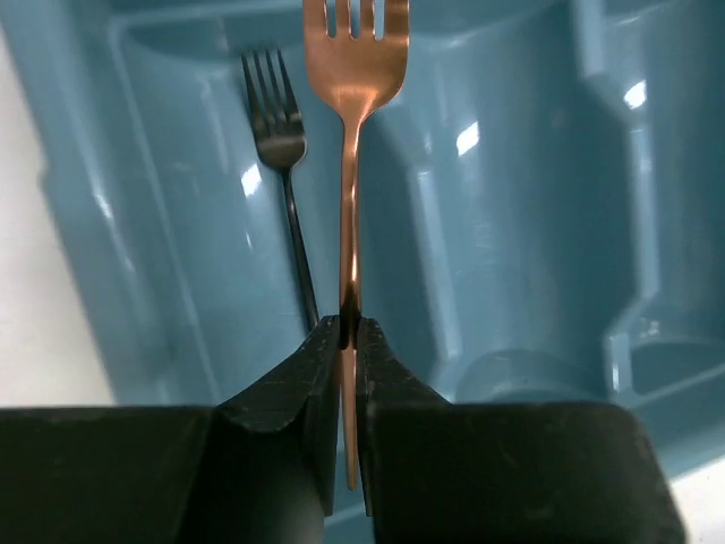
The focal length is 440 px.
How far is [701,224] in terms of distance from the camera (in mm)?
309

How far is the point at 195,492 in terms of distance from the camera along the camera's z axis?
3.7 cm

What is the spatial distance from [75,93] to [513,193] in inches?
9.22

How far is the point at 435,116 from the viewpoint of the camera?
260 millimetres

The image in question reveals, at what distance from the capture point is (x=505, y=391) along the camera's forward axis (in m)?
0.305

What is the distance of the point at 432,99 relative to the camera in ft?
0.843

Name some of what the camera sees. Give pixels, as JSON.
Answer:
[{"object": "copper fork", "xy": [351, 170]}]

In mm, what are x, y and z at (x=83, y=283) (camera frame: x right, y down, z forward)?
(-97, 2, 151)

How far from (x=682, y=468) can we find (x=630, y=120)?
0.631 feet

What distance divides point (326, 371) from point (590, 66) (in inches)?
9.12

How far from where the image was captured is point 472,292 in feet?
0.947

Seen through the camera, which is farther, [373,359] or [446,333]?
[446,333]

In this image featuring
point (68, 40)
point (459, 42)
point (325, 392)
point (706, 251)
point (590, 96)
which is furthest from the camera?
point (706, 251)

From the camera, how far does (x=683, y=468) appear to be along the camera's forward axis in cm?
24.5

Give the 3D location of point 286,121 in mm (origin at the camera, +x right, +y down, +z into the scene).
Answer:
(-43, -84, 236)

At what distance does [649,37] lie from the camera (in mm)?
290

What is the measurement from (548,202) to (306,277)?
6.26 inches

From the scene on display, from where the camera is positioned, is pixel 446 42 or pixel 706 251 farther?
pixel 706 251
